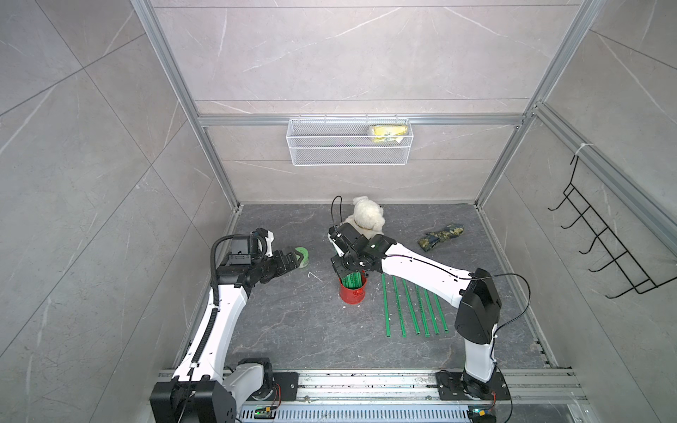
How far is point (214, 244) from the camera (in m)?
0.617
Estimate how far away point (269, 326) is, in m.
0.866
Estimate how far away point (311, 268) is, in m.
1.010
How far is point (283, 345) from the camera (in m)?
0.829
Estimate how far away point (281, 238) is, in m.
1.108
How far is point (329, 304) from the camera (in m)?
0.914
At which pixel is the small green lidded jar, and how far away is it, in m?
(303, 250), 1.002 m
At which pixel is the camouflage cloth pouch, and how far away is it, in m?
(426, 243), 1.067 m
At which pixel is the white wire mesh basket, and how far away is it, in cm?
(385, 141), 90.8 cm
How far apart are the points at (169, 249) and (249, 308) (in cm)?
32.6
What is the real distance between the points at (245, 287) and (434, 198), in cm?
100.8
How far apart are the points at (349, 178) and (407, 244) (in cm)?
38.4
